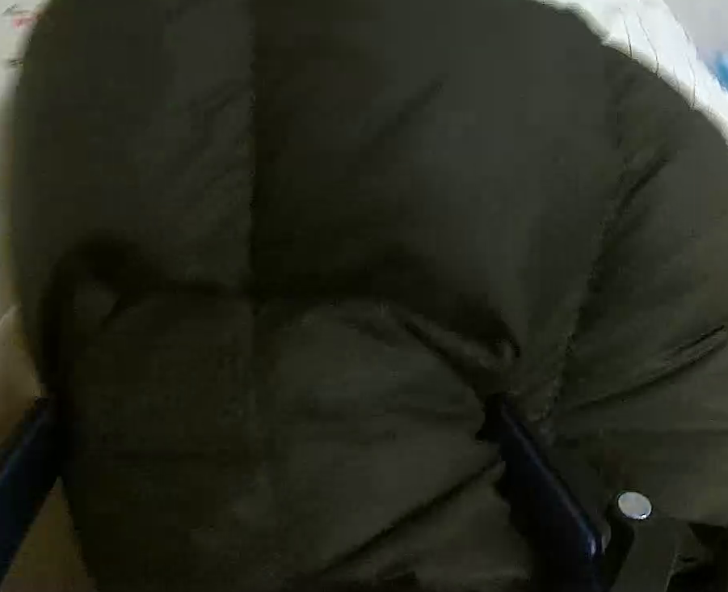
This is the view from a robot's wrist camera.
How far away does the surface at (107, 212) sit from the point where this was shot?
10.4 centimeters, roughly.

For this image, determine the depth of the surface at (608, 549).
The camera is 7.1 centimeters from the surface at (608, 549).

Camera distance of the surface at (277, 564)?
The camera is 7.5 centimeters from the surface at (277, 564).

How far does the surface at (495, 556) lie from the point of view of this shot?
The depth is 8.2 centimeters.

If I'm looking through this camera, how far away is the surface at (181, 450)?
8.4 centimeters from the camera.

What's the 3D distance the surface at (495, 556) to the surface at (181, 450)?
Just about 6.2 centimeters.

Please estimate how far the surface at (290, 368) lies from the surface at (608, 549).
Approximately 6.9 centimeters.

